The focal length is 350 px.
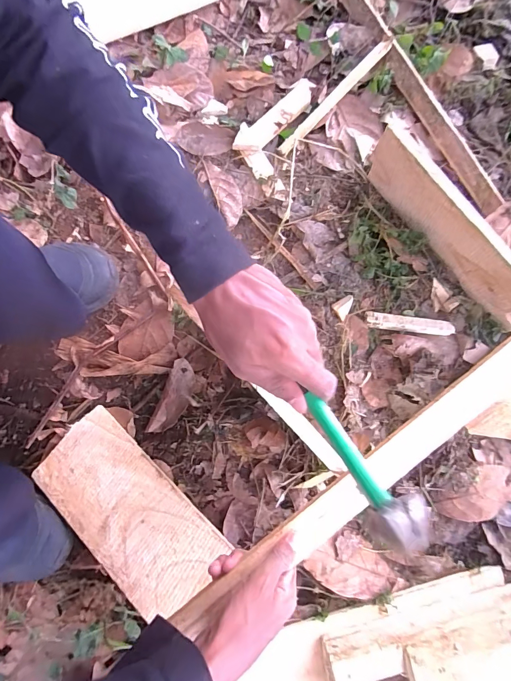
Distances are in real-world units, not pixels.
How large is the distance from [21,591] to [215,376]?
1.180 feet

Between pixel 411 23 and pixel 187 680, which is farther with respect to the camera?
pixel 411 23

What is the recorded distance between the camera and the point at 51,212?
0.537 meters

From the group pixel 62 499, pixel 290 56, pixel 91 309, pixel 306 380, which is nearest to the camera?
pixel 306 380

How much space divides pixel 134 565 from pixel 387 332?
44.8 centimetres

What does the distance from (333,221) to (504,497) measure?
452 millimetres

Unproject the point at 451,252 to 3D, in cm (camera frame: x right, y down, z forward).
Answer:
(26.9, -12.1, 48.2)

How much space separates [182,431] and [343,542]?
257mm

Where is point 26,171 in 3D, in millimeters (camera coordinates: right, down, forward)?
(-343, -253, 525)

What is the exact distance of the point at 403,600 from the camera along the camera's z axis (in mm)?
435

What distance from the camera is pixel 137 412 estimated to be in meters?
0.487

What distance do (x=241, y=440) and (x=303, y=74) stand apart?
60.1cm

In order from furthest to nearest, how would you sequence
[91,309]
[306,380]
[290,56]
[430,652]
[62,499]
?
[290,56] → [91,309] → [62,499] → [430,652] → [306,380]

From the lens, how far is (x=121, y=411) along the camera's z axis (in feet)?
1.576

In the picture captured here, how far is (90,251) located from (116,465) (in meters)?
0.293

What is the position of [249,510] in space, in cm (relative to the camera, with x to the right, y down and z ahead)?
(-0.7, 22.2, 45.7)

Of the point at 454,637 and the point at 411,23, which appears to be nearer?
the point at 454,637

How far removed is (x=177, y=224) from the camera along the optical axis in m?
0.251

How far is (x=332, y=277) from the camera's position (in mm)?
526

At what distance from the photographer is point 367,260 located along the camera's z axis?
0.513 m

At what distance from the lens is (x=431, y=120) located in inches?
21.32

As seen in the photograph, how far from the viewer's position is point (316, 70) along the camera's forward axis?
0.585m
